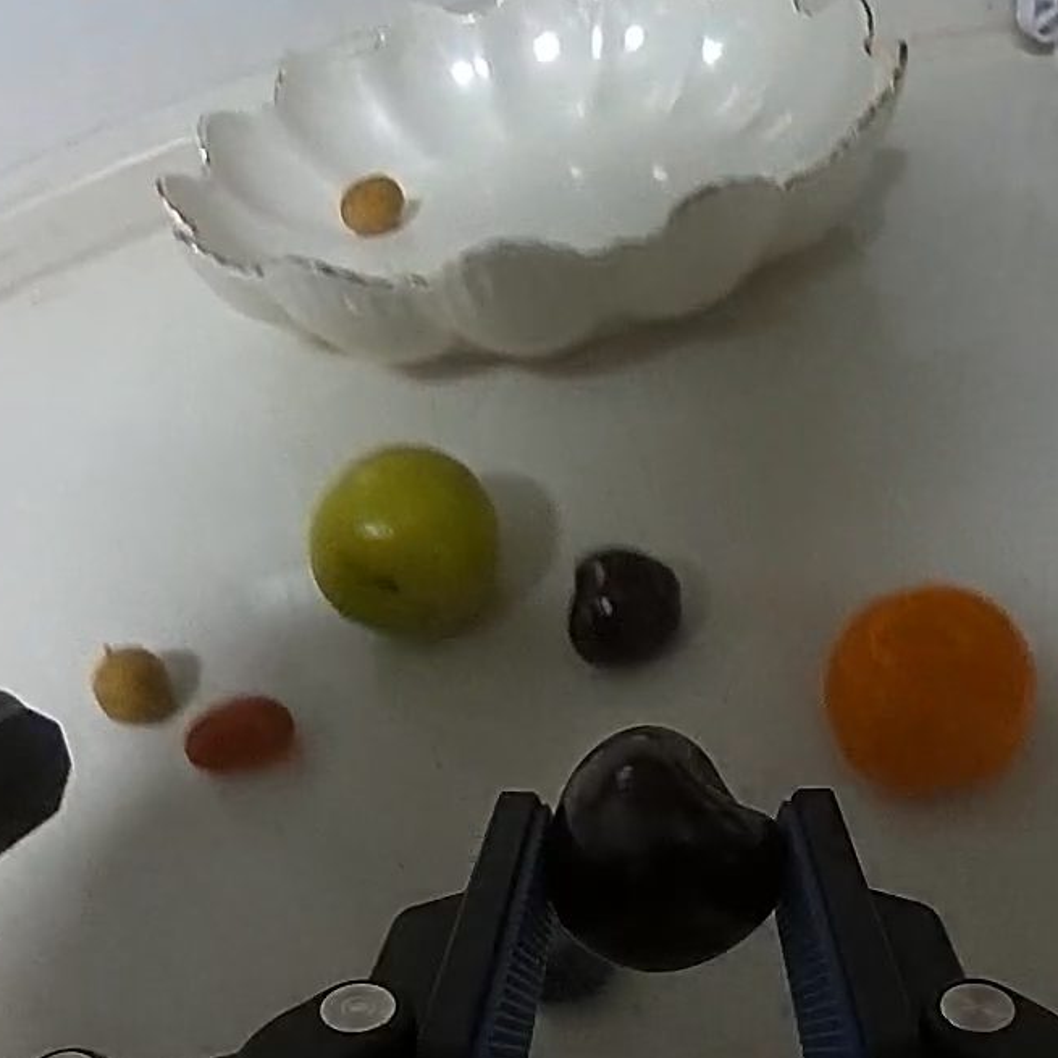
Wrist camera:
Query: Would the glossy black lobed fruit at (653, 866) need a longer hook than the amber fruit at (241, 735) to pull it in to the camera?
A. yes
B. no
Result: B.
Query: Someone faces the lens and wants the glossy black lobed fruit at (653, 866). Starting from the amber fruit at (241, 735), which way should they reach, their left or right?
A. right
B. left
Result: B.
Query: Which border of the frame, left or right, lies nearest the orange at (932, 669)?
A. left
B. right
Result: B.
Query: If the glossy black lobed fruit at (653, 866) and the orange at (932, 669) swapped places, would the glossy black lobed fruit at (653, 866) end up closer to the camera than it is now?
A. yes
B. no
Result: B.
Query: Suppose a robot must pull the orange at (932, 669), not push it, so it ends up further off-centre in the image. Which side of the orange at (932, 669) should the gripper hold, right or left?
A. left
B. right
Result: B.
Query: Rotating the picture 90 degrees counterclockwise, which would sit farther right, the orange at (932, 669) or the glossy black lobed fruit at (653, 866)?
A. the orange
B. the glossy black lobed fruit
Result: B.
